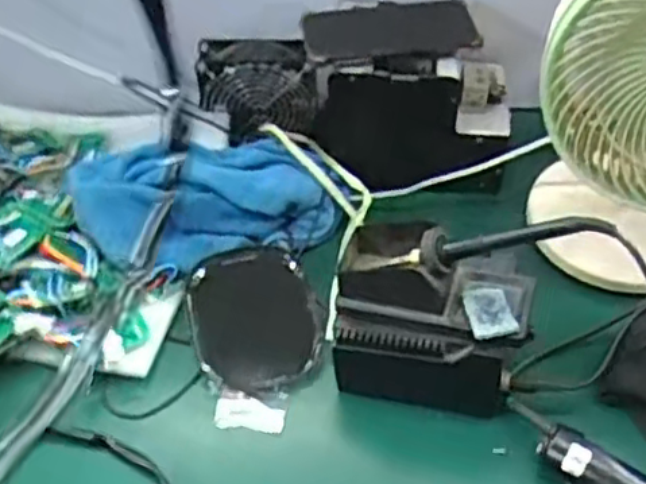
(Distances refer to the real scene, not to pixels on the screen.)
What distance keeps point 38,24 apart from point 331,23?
29.5cm

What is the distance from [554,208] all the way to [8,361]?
21.61 inches

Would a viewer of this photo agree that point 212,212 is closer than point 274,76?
Yes

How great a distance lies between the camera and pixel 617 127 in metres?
0.628

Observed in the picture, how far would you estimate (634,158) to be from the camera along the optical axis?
0.647 m

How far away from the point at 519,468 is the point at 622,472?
0.084 m

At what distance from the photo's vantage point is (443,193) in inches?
32.14

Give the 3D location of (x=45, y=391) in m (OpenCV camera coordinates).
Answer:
(-0.234, 0.128, 0.696)

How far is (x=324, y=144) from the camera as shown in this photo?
2.778 ft

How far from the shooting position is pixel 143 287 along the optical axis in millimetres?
749

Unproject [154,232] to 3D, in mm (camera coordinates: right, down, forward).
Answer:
(-150, -7, 746)

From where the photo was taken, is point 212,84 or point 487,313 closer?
point 487,313

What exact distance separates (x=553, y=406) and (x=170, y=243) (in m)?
0.372

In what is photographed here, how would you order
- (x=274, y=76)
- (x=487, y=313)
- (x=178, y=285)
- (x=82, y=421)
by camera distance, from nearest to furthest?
1. (x=487, y=313)
2. (x=82, y=421)
3. (x=178, y=285)
4. (x=274, y=76)

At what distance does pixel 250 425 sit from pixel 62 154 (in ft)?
1.215

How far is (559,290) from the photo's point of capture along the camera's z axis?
30.39 inches

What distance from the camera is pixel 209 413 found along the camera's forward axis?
0.688 meters

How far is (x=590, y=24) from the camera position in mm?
572

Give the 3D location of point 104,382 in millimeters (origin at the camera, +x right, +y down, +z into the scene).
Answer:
(-188, 123, 707)

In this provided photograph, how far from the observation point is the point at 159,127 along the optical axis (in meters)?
0.903

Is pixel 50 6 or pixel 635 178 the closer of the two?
pixel 635 178

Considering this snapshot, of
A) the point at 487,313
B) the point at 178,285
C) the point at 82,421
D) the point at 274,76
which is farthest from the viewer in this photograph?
the point at 274,76

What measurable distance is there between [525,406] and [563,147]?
21.8cm
